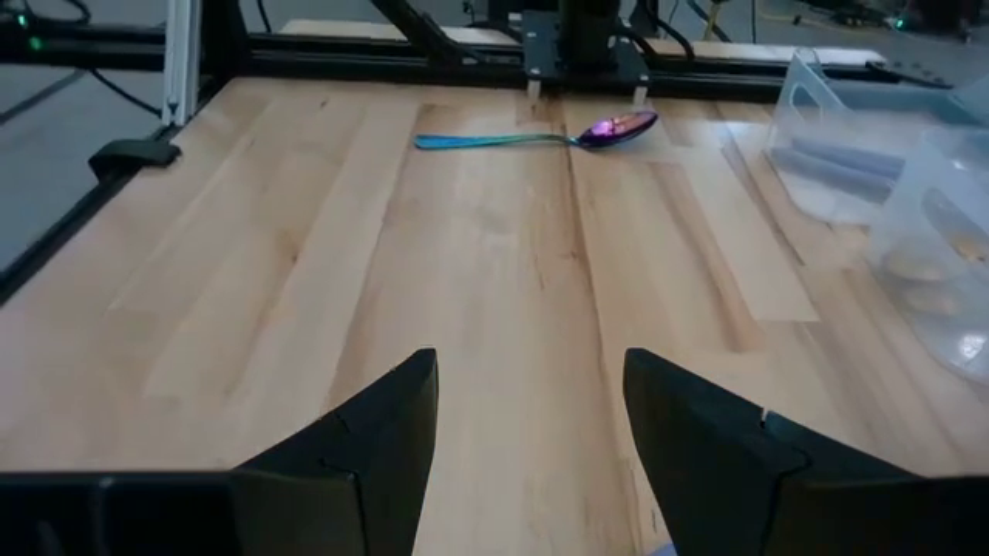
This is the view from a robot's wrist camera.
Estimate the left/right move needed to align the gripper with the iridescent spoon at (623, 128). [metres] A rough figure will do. 0.10 right
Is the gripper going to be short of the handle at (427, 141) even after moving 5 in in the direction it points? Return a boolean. true
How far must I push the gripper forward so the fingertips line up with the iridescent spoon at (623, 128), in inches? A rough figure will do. 13
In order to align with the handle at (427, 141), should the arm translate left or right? left
